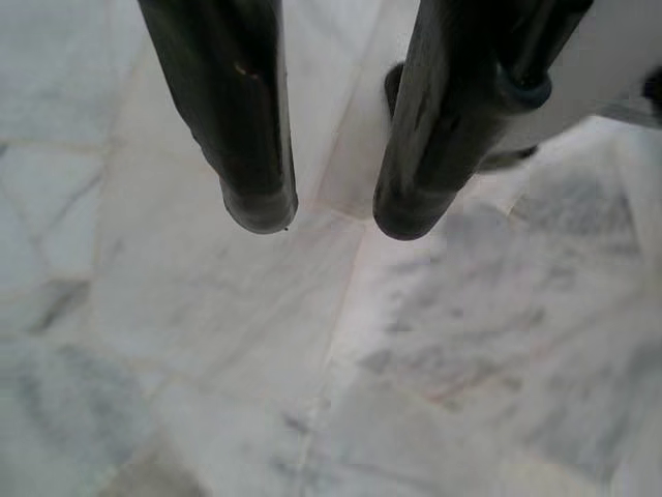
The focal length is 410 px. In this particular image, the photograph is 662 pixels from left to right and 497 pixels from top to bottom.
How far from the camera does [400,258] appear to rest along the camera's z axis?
0.617 meters

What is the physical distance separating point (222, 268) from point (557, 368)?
0.541 meters

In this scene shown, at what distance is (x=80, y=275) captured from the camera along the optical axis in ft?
2.026

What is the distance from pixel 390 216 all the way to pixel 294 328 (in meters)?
0.550

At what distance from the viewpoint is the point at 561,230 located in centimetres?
62.3

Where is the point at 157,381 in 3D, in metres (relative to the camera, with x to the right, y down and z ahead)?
(-0.269, 0.207, 0.621)

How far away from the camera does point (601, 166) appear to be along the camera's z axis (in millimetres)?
619

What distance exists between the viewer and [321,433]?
630 mm

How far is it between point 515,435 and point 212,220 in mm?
578

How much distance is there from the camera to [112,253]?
24.27 inches

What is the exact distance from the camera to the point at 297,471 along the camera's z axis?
632 mm

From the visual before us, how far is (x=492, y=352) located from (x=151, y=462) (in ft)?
1.819

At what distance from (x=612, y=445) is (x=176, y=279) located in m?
0.736

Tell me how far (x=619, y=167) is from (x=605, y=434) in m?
0.422

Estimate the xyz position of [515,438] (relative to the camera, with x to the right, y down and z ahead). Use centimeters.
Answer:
(28.7, 30.4, 64.2)

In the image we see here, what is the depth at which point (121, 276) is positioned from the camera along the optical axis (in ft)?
2.026

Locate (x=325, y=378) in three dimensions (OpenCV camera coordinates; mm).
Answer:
(-13, 203, 627)

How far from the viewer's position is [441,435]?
0.637 metres
